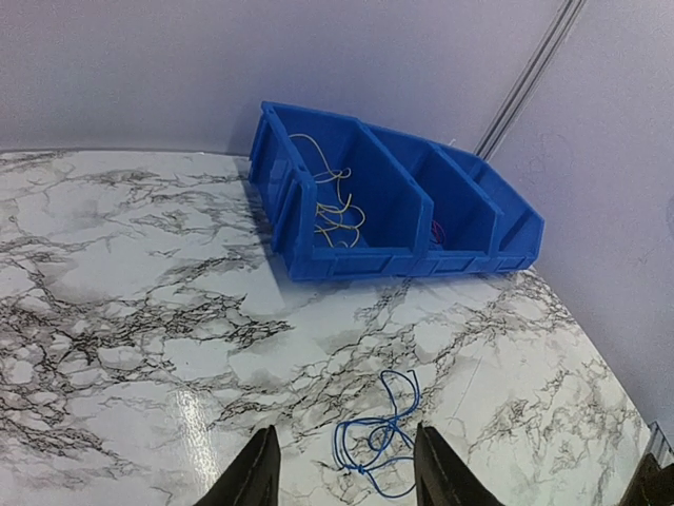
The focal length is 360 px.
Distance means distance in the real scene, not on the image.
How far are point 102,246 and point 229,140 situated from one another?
296 millimetres

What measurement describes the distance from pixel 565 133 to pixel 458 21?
0.334 meters

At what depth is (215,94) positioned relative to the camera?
1.532 ft

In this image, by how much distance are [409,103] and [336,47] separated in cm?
19.7

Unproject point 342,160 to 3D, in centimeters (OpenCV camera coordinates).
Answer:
(-0.2, -15.0, 52.6)

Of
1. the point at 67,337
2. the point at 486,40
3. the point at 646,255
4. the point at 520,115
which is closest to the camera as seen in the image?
the point at 67,337

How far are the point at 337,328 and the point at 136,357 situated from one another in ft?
0.651

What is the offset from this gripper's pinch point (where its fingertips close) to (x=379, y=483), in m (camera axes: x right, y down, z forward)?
(0.029, 0.132, 0.162)

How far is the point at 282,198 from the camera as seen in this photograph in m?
0.365

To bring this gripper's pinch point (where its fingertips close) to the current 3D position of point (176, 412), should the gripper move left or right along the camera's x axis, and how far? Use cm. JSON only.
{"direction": "left", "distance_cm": 13.0}

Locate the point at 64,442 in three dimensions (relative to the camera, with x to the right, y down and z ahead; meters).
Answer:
(-0.200, 0.131, 0.177)

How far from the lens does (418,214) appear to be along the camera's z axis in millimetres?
393

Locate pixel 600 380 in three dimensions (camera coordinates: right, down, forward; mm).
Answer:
(446, 208, 482)

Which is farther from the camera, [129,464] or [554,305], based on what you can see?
[554,305]

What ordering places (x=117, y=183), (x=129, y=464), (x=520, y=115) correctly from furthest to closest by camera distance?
(x=520, y=115), (x=117, y=183), (x=129, y=464)

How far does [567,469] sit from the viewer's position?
0.323 metres

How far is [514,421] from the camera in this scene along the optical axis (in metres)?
0.354

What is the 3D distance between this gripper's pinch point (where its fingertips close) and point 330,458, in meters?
0.197

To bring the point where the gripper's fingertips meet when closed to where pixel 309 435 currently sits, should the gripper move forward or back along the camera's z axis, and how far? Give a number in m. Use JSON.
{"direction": "forward", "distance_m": 0.173}

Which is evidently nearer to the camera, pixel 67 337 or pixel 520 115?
pixel 67 337

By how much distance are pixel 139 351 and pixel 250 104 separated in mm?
403

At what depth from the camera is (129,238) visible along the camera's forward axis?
33.3cm

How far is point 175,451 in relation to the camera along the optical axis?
0.214 metres

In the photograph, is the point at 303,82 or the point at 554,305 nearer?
the point at 303,82

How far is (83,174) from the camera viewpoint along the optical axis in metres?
0.366

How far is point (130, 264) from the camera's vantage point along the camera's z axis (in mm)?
312

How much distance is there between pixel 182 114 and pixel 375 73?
324 millimetres
